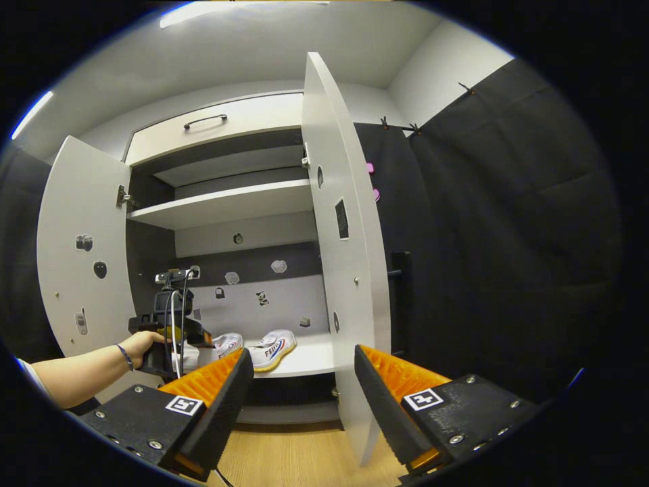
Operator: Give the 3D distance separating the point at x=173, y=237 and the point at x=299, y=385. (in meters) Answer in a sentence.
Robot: The distance separating the point at x=173, y=237 and the point at x=299, y=385 is roughly 0.705 m.
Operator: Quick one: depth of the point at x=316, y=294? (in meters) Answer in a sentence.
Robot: In camera coordinates, the point at x=316, y=294 has a depth of 0.677 m.
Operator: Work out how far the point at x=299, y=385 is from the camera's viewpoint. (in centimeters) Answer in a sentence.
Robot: The distance between the lens and the point at x=299, y=385 is 54.3 cm.
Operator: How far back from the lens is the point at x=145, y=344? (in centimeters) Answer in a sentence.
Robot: The camera sees the point at x=145, y=344 at a depth of 21.1 cm.
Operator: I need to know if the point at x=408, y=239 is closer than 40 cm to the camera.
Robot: Nope
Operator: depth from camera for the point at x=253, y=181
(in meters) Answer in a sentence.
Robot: Measured from the camera, the point at x=253, y=181 is 0.676 m away.
